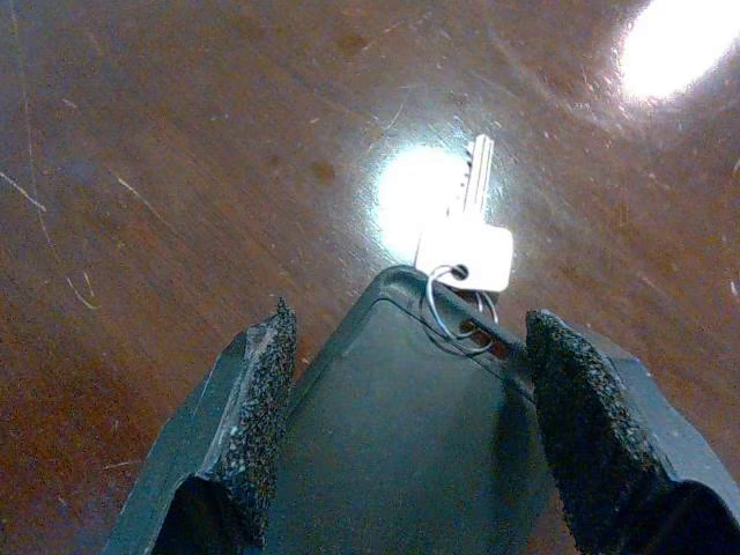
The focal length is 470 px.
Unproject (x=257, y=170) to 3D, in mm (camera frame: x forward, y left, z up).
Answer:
(134, 32, 29)

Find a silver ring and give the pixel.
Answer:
(453,303)

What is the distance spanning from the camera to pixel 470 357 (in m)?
0.111

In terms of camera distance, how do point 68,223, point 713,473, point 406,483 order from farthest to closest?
point 68,223
point 406,483
point 713,473

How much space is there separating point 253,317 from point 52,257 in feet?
0.194

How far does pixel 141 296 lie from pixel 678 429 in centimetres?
11.9

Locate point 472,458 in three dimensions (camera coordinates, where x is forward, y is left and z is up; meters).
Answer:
(0.102, -0.023, -0.042)

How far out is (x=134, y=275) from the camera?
0.123 metres

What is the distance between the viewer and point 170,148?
0.137 metres

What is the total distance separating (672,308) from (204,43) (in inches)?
6.37

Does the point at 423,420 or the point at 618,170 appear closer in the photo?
the point at 423,420

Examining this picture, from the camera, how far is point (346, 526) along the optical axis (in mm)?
96

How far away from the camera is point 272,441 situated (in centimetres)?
8.0

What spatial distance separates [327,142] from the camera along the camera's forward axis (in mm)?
138

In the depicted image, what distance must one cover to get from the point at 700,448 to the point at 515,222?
7.5cm

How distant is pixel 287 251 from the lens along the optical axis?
125 millimetres

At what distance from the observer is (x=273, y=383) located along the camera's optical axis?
0.277 feet
